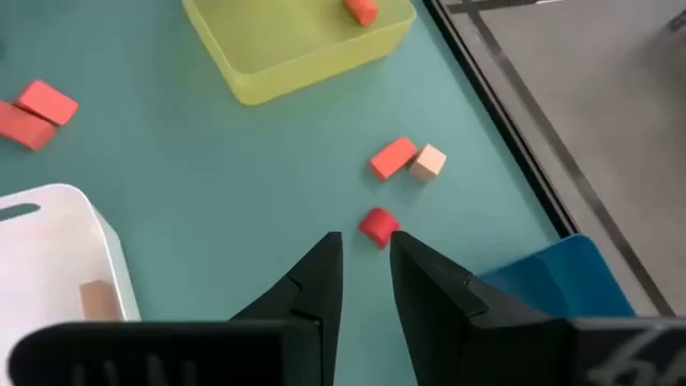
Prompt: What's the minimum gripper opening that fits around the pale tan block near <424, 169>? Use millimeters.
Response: Best guess: 33 millimeters.

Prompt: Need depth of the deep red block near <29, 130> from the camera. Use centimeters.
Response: Maybe 34.7 centimeters.

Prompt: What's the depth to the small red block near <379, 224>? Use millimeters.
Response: Looks like 382 millimeters.

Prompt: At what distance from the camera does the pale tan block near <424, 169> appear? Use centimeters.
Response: 41.5 centimeters from the camera.

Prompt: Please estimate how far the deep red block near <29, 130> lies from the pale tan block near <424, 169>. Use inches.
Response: Just about 16.5 inches.

